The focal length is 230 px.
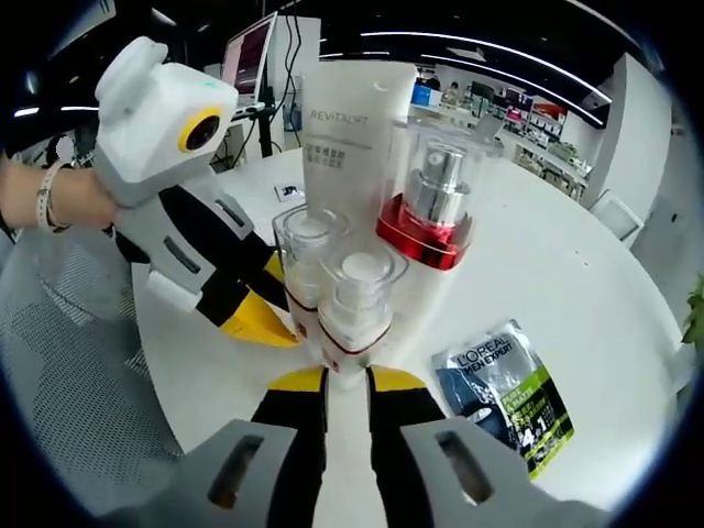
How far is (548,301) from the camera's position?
21.5 centimetres

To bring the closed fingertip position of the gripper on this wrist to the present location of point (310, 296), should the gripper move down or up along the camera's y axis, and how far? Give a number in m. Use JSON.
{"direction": "up", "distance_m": 0.041}

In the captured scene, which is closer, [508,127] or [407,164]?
[407,164]

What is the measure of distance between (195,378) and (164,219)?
5.20 inches

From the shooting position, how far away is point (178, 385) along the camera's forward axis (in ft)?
0.44

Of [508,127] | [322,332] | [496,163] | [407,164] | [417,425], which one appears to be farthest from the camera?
[508,127]

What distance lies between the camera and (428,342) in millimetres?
184

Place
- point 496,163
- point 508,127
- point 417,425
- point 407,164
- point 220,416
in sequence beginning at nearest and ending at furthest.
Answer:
point 417,425
point 407,164
point 220,416
point 496,163
point 508,127

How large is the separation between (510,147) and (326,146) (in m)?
2.29

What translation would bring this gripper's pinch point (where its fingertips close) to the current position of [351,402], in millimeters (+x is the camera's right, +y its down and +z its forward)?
(-10, 45, 19)

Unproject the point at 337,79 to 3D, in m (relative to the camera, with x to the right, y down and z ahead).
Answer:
(-0.005, -0.079, 0.076)

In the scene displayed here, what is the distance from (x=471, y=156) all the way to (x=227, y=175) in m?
0.48

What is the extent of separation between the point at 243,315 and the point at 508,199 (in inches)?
21.36

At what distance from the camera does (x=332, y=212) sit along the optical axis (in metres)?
0.10

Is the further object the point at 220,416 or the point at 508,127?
the point at 508,127

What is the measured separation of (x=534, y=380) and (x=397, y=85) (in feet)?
0.81

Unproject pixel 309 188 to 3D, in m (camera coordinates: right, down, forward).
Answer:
(-0.021, -0.039, 0.115)

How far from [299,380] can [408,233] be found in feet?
0.24

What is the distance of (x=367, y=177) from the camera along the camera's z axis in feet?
0.30

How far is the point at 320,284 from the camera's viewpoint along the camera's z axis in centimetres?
9.6

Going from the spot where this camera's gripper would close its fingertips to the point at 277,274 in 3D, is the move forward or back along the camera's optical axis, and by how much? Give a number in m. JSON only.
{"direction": "forward", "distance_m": 0.023}

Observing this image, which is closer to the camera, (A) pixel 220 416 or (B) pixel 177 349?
(A) pixel 220 416

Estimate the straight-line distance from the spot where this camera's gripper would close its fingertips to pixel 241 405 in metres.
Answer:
0.10

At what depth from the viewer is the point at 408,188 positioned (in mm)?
82

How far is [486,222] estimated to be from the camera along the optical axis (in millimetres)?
332

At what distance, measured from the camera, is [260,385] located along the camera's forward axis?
0.15 metres

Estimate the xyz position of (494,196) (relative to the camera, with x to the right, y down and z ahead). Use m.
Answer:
(0.312, -0.146, 0.417)
